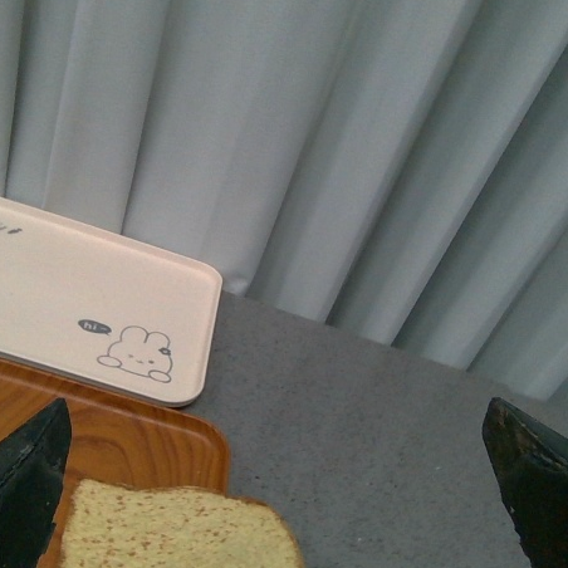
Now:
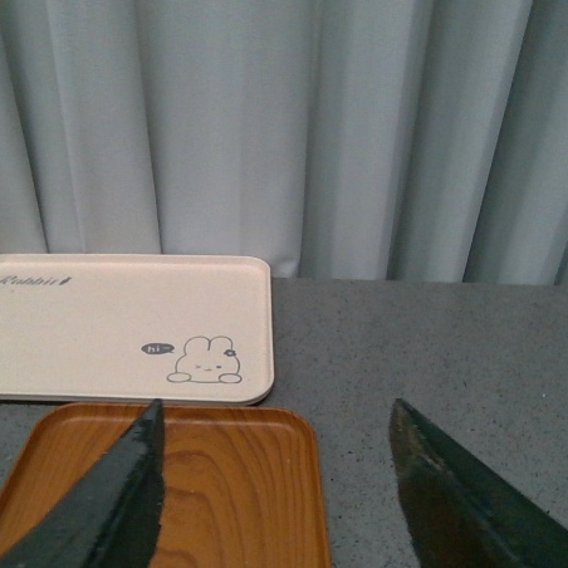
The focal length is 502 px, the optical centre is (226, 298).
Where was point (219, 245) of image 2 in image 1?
[179, 244]
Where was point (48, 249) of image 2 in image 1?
[5, 193]
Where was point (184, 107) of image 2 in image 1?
[189, 101]
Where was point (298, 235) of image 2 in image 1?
[257, 258]
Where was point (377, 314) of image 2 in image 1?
[310, 354]
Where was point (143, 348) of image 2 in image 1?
[80, 323]
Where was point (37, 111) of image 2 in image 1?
[40, 52]
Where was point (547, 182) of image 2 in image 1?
[487, 279]
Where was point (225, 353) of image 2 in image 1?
[160, 350]
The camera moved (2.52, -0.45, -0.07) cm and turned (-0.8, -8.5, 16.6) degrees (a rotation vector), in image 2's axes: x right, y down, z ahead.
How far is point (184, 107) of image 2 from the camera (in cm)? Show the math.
Same point in image 1: (189, 101)
Lens distortion: small
With the camera's turn undone = (189, 101) rotated by (0.8, 8.5, -16.6) degrees = (207, 103)
Disparity in x = 207 - 184 = 23 px
Pixels from centre = 207 - 226 = -19 px
Depth = (focal length · move right - pixels from centre · move ahead) / disparity = (502 · 2.52 - (-19) · (-0.07)) / 23 = (1265.04 - 1.33) / 23 = 1263.71 / 23 = 54.9 cm
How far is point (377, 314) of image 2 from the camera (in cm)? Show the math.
Same point in image 1: (310, 354)
Lens distortion: small
With the camera's turn undone = (310, 354) rotated by (0.8, 8.5, -16.6) degrees = (400, 311)
Disparity in x = 400 - 377 = 23 px
Pixels from centre = 400 - 226 = 174 px
Depth = (focal length · move right - pixels from centre · move ahead) / disparity = (502 · 2.52 - 174 · (-0.07)) / 23 = (1265.04 - (-12.18)) / 23 = 1277.22 / 23 = 55.5 cm
